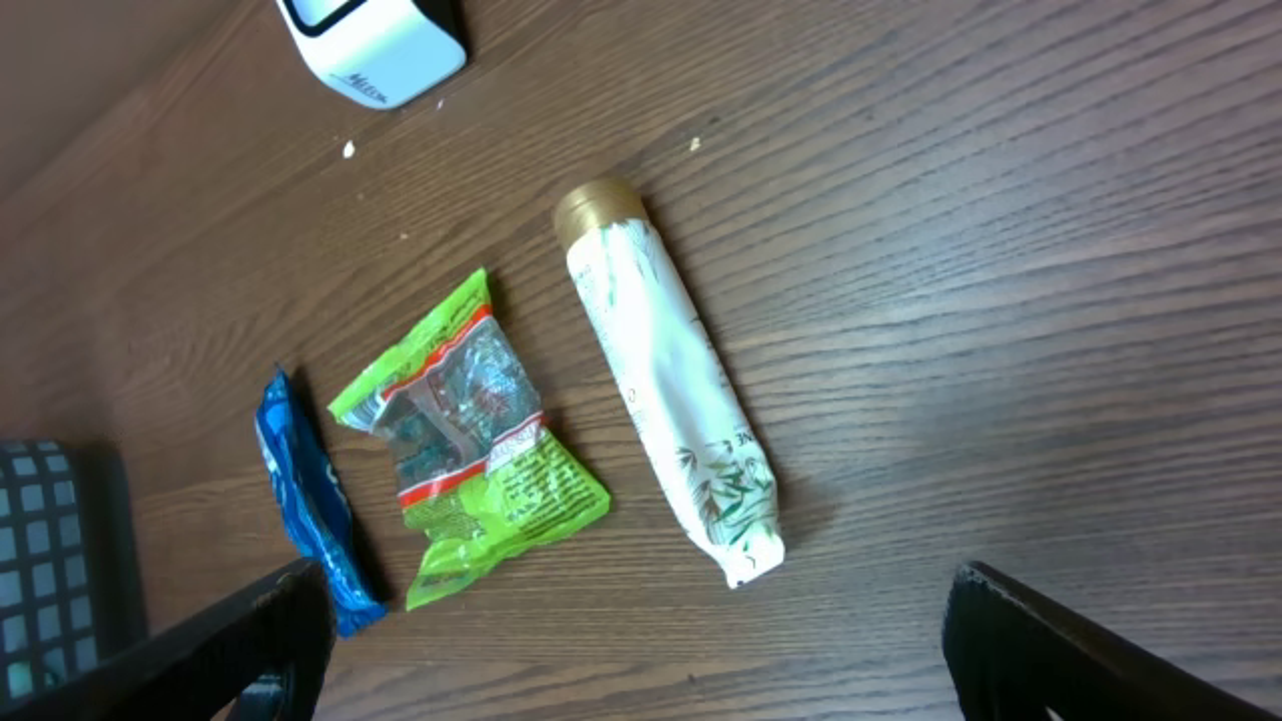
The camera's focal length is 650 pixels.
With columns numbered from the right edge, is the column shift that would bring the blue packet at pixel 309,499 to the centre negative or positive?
Negative.
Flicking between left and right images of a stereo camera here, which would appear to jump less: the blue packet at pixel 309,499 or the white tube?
The blue packet.
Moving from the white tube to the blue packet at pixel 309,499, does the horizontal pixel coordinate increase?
No.
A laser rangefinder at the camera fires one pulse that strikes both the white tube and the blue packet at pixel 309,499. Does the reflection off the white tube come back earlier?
Yes.
